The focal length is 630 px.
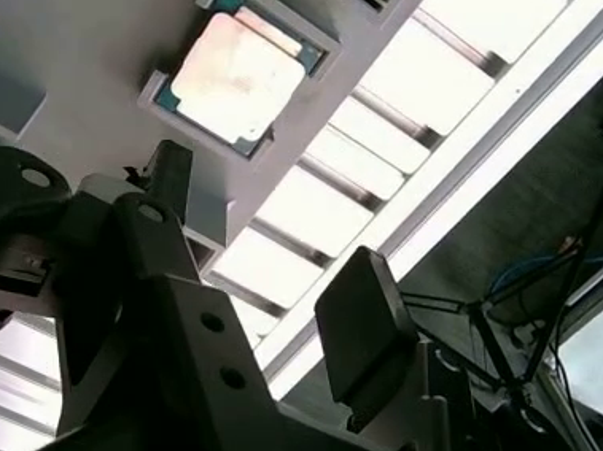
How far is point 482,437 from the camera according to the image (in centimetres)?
10.0

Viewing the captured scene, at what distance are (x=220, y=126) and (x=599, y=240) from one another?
121.3 centimetres

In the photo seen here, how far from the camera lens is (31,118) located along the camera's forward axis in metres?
0.243

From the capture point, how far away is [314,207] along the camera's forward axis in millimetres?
311

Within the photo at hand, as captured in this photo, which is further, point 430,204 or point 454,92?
point 430,204

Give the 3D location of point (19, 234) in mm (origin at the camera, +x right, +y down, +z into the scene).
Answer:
(-45, 1, 96)

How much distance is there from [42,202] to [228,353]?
0.042 metres

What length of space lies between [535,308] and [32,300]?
1406mm

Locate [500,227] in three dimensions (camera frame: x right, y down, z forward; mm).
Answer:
(401, 7, 1348)

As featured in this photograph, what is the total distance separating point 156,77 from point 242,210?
0.078m

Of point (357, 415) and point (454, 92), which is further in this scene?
point (454, 92)

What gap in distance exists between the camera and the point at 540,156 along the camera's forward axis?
126.5 cm

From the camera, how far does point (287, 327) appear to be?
348 mm

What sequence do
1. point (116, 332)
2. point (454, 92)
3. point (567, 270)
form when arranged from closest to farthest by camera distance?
point (116, 332)
point (454, 92)
point (567, 270)

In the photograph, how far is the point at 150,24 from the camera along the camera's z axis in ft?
0.827

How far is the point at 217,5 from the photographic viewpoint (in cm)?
23.9

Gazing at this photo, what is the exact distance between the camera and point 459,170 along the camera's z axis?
0.309 meters

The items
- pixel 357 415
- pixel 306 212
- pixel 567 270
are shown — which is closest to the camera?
pixel 357 415

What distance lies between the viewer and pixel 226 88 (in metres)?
0.253

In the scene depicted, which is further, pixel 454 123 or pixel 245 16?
pixel 454 123

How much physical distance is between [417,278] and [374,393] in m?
1.300

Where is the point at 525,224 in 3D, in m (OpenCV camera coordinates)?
(0.451, 0.001, 1.346)

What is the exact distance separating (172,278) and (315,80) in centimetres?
18.0
